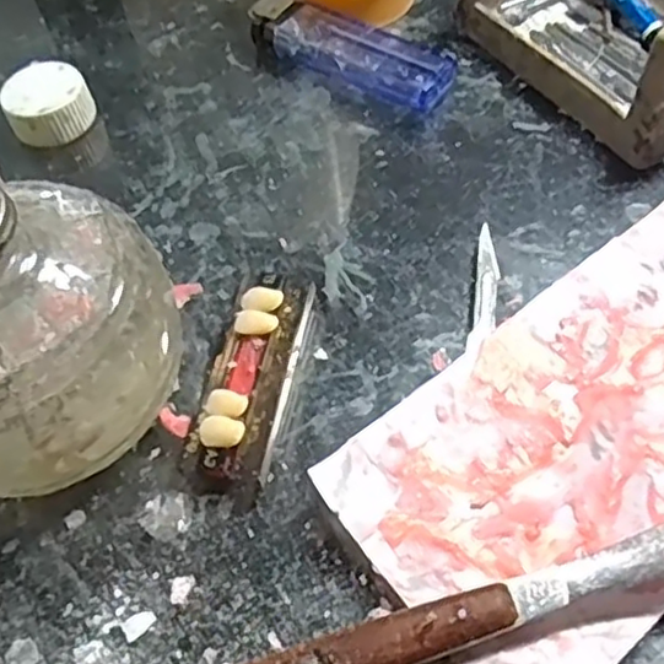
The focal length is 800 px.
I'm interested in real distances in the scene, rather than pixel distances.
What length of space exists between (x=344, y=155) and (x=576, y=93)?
0.080 meters

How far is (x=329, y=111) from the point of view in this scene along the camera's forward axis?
0.276m

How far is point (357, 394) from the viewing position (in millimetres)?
215

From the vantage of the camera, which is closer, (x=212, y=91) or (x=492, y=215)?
(x=492, y=215)

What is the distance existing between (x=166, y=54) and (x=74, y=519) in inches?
7.11

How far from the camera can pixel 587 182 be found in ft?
0.817

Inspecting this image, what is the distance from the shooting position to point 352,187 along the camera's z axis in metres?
0.256

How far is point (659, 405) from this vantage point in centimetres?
20.2

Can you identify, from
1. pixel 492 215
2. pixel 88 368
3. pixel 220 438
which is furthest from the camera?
pixel 492 215

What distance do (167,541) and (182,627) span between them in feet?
0.067

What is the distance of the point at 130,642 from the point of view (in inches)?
7.29

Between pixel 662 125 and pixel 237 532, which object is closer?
pixel 237 532

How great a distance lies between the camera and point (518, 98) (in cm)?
27.2

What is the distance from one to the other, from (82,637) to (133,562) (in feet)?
0.061

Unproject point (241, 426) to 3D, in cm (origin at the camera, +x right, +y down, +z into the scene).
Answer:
(-2.3, 2.3, 20.3)

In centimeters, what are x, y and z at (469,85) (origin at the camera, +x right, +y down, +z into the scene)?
(4.9, -8.9, 27.9)

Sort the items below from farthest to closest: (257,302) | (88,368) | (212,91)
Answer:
(212,91), (257,302), (88,368)

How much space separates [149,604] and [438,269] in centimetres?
12.0

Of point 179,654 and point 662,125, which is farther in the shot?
point 662,125

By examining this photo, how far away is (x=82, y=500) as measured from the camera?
20.6 centimetres

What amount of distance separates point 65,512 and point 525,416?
118 millimetres

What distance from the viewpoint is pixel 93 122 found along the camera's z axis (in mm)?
279

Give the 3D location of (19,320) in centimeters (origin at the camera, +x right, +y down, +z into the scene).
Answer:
(-6.8, -0.3, 17.7)
